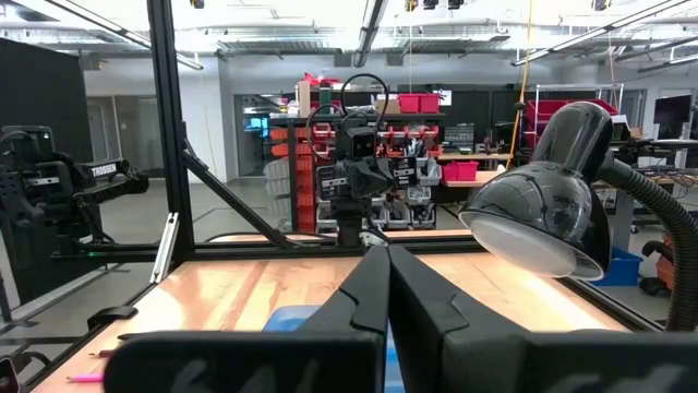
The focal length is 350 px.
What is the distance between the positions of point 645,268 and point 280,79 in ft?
14.084

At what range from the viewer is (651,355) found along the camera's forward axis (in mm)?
34

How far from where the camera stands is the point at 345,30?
4484 mm

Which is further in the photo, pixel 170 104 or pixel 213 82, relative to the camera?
pixel 213 82

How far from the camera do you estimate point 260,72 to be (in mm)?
4732

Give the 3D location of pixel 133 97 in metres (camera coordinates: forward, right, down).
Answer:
(4.483, -2.764, -1.257)

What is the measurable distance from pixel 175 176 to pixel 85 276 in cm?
274.1

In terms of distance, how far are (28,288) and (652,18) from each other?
642.8 cm

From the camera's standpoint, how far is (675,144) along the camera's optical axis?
3048 mm

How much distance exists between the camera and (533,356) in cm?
3.4

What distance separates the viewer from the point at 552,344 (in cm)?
3.4

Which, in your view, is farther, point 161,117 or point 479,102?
point 479,102

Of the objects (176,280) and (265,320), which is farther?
(176,280)

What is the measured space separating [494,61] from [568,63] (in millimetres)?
952

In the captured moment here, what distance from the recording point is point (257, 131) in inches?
188.90

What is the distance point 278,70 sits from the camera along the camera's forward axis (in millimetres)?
4731

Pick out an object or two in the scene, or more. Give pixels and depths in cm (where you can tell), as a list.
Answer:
- blue box (291, 318)
- black lamp (556, 197): 28.8 cm

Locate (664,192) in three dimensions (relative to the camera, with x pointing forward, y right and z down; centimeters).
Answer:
(33.6, 29.9, -0.4)
